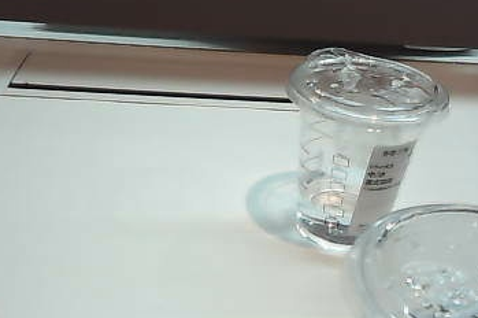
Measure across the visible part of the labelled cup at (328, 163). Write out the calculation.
True size ~ 12.1 cm
Edge pixels: (296, 219), (387, 60)
Apparent size = sqrt((387 - 296)**2 + (219 - 60)**2) = 183 px
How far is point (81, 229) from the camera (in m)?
0.416
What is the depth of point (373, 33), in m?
0.708
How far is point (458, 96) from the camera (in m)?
0.681
